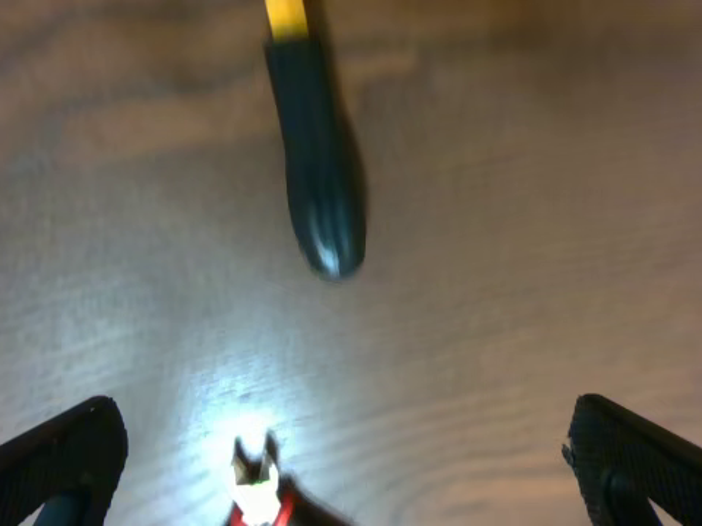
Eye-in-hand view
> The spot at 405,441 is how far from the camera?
about 7.9 in
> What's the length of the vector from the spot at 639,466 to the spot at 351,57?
about 5.1 in
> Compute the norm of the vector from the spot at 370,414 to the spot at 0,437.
about 5.7 in
